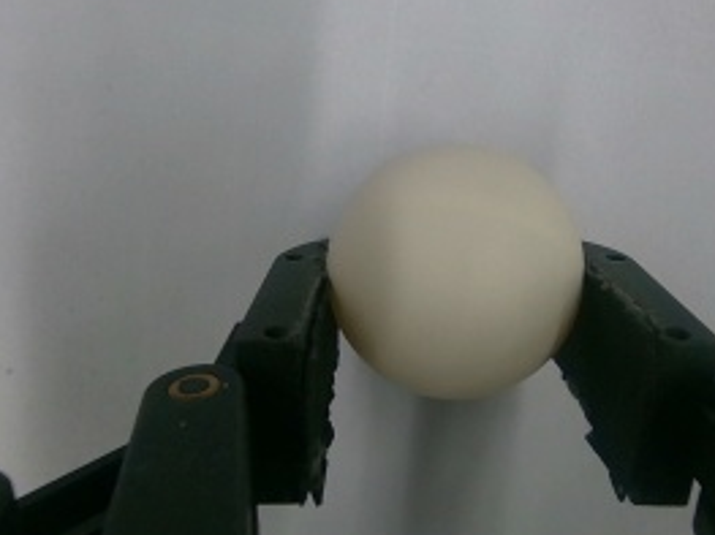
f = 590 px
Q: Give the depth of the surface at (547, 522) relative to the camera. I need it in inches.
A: 5.1 inches
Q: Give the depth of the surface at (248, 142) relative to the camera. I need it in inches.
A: 4.8 inches
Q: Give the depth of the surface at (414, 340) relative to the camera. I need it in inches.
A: 2.6 inches
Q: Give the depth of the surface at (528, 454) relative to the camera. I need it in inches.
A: 5.0 inches
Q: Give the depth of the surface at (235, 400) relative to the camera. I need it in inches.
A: 2.6 inches
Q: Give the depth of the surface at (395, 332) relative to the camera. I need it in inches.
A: 2.6 inches
